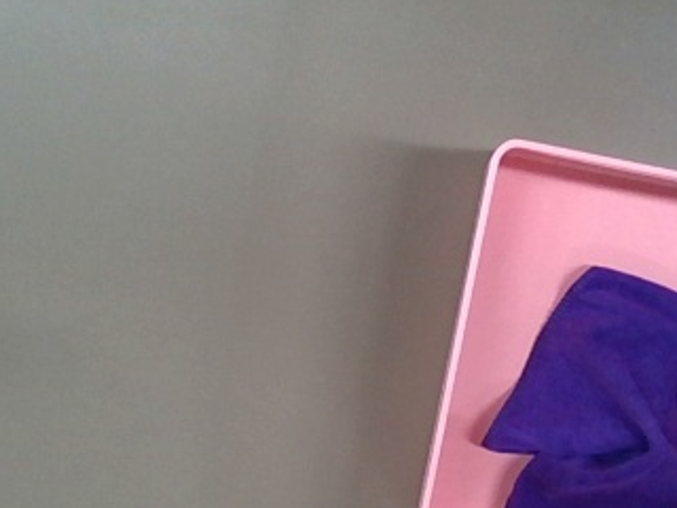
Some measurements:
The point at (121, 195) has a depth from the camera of 57 cm.
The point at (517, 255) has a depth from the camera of 56 cm.
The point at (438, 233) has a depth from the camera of 56 cm.
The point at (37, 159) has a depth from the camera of 58 cm.
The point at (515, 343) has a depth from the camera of 57 cm.
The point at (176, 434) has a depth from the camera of 60 cm.
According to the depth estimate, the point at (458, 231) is 56 cm from the camera.
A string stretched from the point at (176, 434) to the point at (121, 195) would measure 18 cm.
